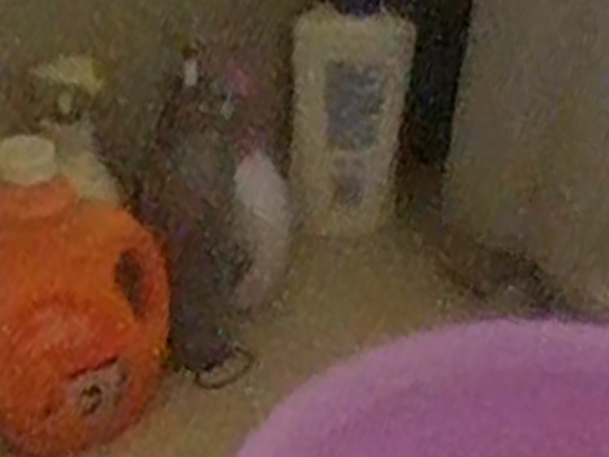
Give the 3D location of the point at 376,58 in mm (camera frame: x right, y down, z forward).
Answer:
(61, -143, 991)

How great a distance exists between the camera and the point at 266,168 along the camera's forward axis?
36.71 inches

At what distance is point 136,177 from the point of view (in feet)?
2.85

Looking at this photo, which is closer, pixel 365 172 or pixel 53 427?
pixel 53 427

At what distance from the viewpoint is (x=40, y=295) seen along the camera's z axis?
753 mm

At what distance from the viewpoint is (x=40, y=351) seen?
0.77 metres

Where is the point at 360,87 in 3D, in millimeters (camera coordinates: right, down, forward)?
(48, -121, 1009)

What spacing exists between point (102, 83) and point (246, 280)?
193 mm

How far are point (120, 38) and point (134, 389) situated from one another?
0.787 ft

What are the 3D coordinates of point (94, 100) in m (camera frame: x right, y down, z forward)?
(-0.147, -0.090, 0.837)

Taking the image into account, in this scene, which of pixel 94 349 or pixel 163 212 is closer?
pixel 94 349

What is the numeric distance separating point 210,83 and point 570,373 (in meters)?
0.32

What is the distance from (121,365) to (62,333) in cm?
5.4

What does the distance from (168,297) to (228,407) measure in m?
0.10

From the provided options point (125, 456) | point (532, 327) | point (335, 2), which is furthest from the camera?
point (335, 2)

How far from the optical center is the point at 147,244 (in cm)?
82.4

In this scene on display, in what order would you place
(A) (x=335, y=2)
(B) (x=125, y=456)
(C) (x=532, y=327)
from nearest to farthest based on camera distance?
(C) (x=532, y=327) < (B) (x=125, y=456) < (A) (x=335, y=2)

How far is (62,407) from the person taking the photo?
792 mm

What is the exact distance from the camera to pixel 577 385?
73.2 cm

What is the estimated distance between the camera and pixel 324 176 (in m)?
1.07

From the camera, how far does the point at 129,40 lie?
2.627 feet

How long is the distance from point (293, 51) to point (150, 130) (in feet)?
0.67
